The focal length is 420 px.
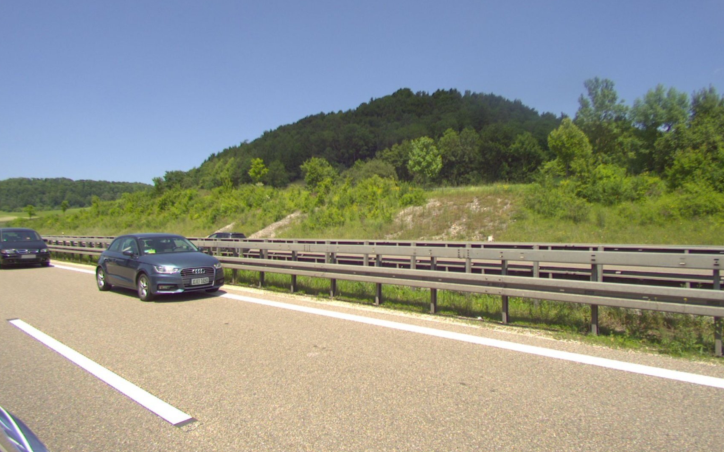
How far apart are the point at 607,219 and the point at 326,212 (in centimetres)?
2628

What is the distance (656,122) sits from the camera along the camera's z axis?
42.1 m

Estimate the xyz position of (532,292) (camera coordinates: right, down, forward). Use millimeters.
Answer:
(2525, 954, 6330)

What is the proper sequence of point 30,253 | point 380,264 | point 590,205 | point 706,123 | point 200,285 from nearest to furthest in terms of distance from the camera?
point 380,264, point 200,285, point 30,253, point 590,205, point 706,123

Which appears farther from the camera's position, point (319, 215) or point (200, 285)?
point (319, 215)

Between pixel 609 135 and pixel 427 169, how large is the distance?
21.5m

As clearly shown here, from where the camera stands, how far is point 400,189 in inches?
1739

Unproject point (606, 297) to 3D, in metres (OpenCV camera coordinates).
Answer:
(3.25, 0.92, 5.71)

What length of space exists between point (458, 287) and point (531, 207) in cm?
2877

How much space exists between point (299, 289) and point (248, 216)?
50.8 m

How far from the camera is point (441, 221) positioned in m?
36.1

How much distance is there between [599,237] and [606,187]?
569cm

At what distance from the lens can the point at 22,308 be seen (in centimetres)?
811

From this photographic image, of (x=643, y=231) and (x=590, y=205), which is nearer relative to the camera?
(x=643, y=231)

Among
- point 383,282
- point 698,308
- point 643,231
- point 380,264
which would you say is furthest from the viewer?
point 643,231

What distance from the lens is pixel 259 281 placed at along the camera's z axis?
36.6 ft

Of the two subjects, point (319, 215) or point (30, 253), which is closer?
point (30, 253)

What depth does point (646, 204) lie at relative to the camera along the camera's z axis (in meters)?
27.2

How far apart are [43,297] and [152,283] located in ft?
9.68

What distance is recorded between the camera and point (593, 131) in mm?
50807

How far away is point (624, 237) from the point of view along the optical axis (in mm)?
25223

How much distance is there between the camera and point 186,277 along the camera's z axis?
9.34 m

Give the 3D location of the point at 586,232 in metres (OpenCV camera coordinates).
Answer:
(14.29, 0.41, 27.23)
